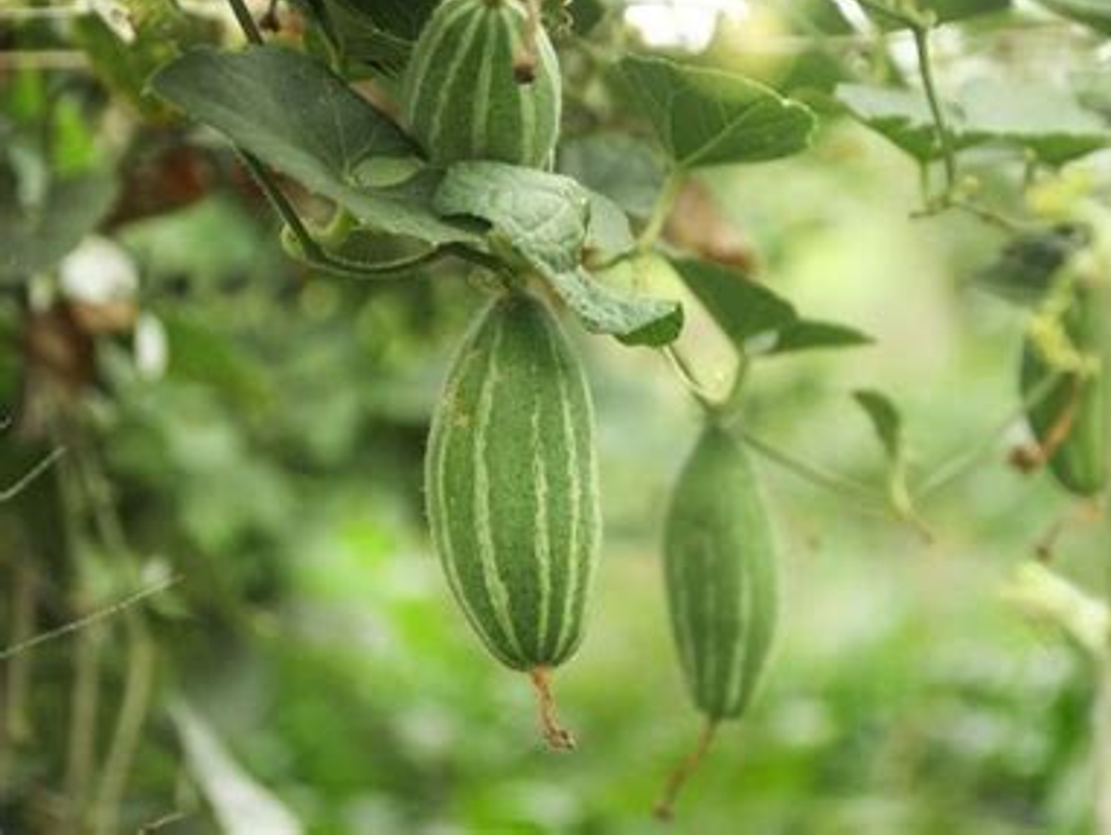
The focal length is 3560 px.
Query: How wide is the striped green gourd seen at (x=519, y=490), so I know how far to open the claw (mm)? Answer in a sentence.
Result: The real-world width of the striped green gourd seen at (x=519, y=490) is close to 35 millimetres.
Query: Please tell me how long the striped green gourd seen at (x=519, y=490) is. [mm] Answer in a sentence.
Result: The maximum extent of the striped green gourd seen at (x=519, y=490) is roughly 93 millimetres.
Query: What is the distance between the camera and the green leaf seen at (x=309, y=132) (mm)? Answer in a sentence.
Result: The depth of the green leaf seen at (x=309, y=132) is 739 millimetres.
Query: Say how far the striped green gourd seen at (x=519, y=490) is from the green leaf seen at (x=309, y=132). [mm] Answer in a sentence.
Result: The 3D distance between the striped green gourd seen at (x=519, y=490) and the green leaf seen at (x=309, y=132) comes to 87 millimetres.
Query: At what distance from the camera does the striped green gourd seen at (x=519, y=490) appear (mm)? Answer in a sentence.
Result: In this image, the depth of the striped green gourd seen at (x=519, y=490) is roughly 727 millimetres.
